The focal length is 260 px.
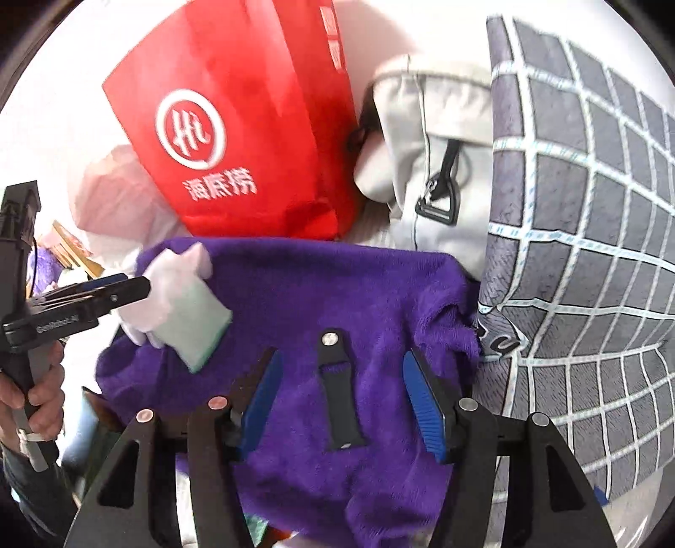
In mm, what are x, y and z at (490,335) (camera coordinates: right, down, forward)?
(85, 28, 130)

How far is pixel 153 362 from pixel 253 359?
0.404ft

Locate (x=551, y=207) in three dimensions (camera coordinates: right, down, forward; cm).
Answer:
(9.9, -3.8, 9.0)

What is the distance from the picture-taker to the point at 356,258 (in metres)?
0.21

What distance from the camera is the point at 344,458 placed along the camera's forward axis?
14.4 centimetres

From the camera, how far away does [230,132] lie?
6.64 inches

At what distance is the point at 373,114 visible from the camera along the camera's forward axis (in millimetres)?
194

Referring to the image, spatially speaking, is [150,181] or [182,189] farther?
[150,181]

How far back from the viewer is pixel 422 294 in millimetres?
185

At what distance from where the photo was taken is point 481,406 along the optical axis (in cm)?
6.9

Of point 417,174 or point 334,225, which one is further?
point 334,225

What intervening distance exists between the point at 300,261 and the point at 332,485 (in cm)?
18.4

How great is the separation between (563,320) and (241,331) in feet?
0.82

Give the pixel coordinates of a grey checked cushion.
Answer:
(591, 253)

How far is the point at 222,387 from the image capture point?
7.44 inches

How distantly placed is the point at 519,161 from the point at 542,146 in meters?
0.01

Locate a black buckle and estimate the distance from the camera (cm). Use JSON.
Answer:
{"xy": [453, 199], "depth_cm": 16.5}

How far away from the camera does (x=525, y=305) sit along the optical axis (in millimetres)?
120

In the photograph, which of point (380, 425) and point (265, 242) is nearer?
point (380, 425)
